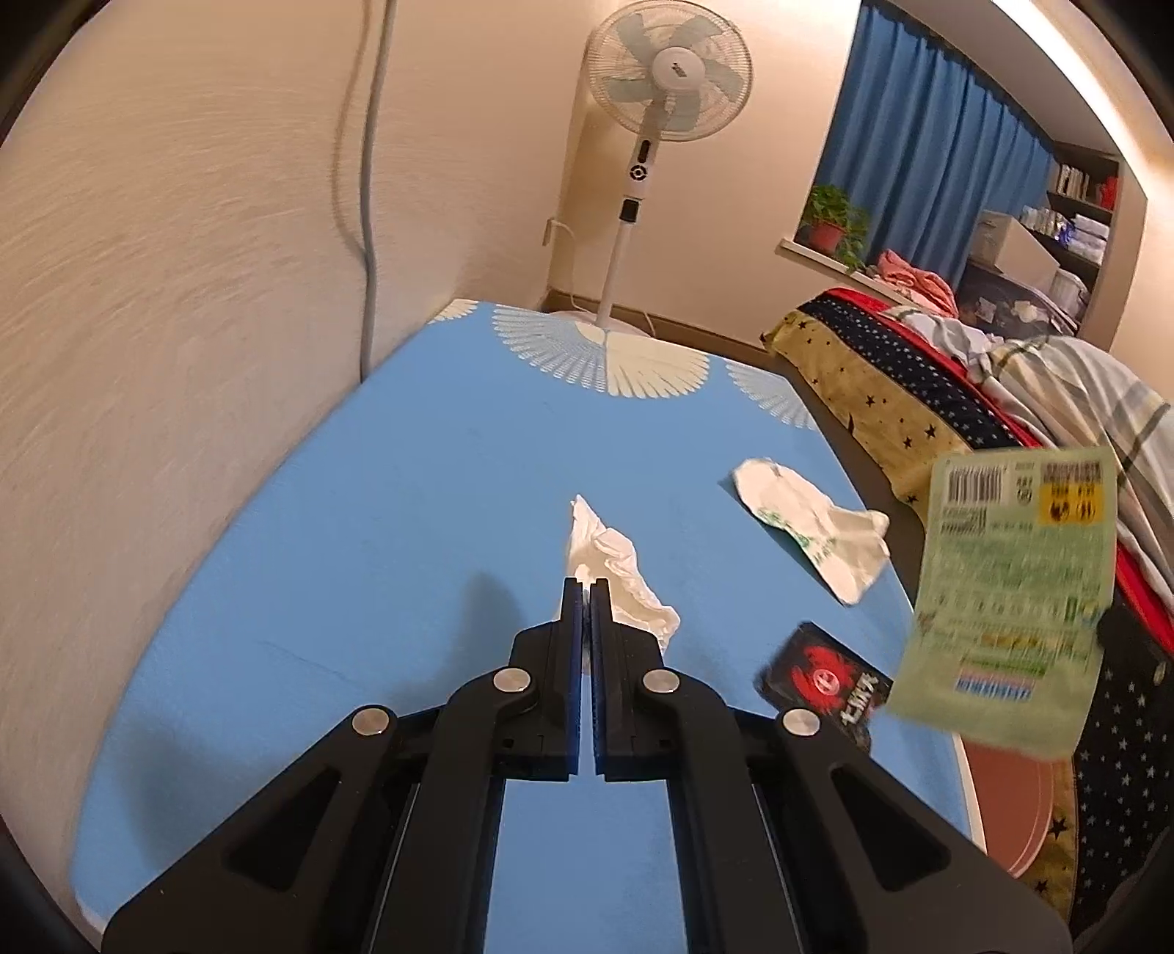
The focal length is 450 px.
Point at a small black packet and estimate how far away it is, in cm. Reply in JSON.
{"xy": [826, 679], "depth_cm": 22.0}
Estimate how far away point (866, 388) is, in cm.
72.0
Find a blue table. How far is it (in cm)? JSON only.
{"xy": [353, 514], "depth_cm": 24.0}
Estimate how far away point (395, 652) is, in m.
0.188
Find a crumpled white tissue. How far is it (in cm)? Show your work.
Position in the image: (624, 580)
Opposite edges: (570, 530), (676, 632)
Span in the image = sqrt((676 - 570)^2 + (632 - 530)^2) = 147 px
Actual span ≈ 5.2 cm
Distance = focal length * actual span / span in the image = 450 * 5.2 / 147 = 15.9 cm
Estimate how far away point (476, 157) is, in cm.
42.4
